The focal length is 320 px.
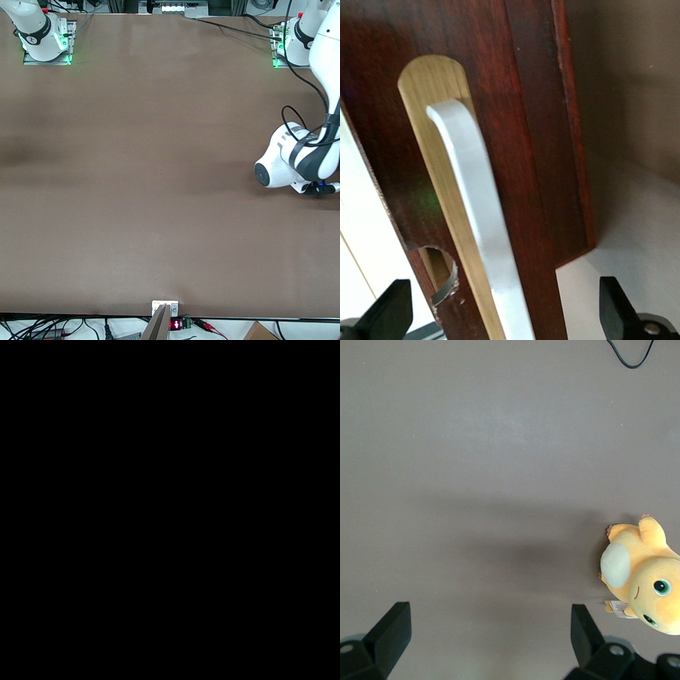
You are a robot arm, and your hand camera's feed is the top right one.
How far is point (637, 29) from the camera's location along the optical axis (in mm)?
212

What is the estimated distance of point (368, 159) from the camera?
142mm

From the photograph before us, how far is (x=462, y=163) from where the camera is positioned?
128 millimetres

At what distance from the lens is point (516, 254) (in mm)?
183

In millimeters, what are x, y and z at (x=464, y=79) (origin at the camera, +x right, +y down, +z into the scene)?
(-20, -40, 143)

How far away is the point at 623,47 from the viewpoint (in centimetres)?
23.2

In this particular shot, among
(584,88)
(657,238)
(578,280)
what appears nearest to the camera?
(657,238)

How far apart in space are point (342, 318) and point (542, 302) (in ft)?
0.737

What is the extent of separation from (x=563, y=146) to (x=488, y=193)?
0.693ft

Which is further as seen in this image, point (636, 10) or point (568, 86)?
point (568, 86)

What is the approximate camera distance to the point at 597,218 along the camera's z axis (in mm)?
370

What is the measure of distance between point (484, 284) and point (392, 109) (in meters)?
0.109

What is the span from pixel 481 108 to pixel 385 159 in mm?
49

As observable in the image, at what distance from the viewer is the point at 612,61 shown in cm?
24.8

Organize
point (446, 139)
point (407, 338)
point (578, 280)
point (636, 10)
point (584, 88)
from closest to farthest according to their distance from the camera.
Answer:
1. point (446, 139)
2. point (636, 10)
3. point (584, 88)
4. point (407, 338)
5. point (578, 280)

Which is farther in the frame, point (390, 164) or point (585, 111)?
point (585, 111)

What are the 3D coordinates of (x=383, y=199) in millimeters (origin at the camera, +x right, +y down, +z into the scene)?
(-59, 14, 151)

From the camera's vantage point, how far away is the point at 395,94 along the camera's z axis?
136mm

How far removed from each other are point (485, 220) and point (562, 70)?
0.212 meters

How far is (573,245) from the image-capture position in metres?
0.388

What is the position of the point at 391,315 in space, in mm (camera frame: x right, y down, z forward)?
(-47, 57, 128)

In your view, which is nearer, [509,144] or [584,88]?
[509,144]

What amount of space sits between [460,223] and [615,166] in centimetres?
18.5
